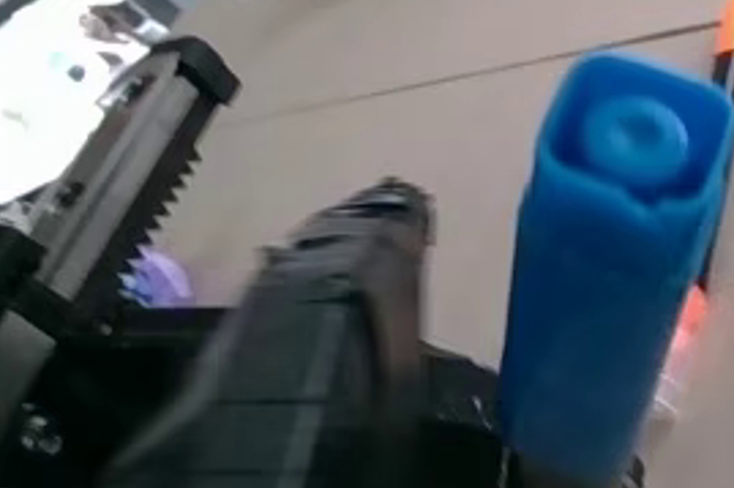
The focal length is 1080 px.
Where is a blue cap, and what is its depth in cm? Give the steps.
Location: (607, 252)
Opposite edges: (515, 237), (686, 294)
Apparent size = √((686 - 515)² + (294 - 237)²) = 180 px
Actual size ≈ 1.5 cm
Distance = focal length × actual size / apparent size = 1080 × 1.5 / 180 = 9.0 cm
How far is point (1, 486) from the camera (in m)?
0.133
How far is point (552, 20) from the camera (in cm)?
41.5
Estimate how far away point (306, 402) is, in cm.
7.2
